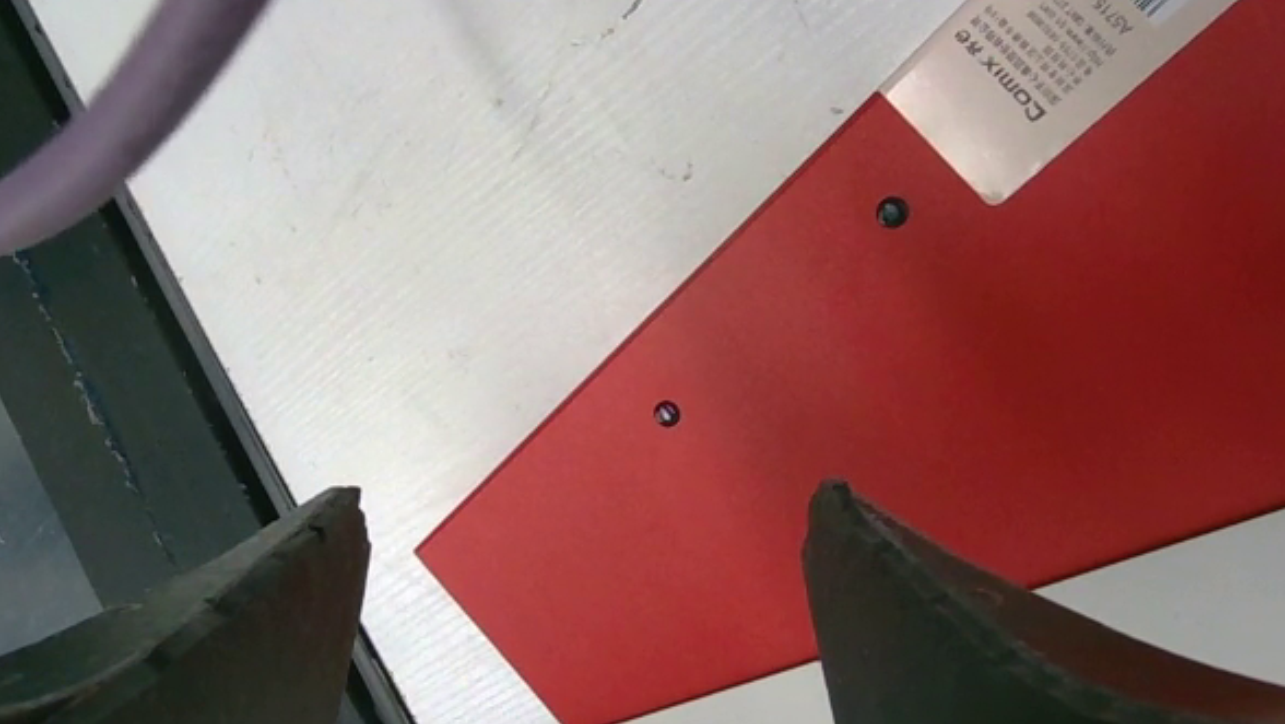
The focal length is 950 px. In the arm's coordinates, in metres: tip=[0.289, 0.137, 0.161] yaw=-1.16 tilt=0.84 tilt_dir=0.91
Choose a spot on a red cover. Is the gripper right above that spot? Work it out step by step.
Red cover: pixel (1109, 364)
Spot straight below the gripper: (809, 389)
Offset right in the picture ≈ 0.073 m
Offset up in the picture ≈ 0.011 m
Picture right, in the arm's axes = (cos(yaw), sin(yaw)) = (cos(-1.16), sin(-1.16)) = (0.399, -0.917)
Picture up, in the arm's axes = (-sin(yaw), cos(yaw)) = (0.917, 0.399)
Move = offset right × picture right + offset up × picture up = 0.073 × (0.399, -0.917) + 0.011 × (0.917, 0.399) = (0.039, -0.063) m
Target = tip + move = (0.289, 0.137) + (0.039, -0.063) = (0.328, 0.074) m
Length of the move = √(0.039² + (-0.063)²) = 0.074 m
Lined up (within 0.02 m)? 0.074 ≥ 0.02, so no
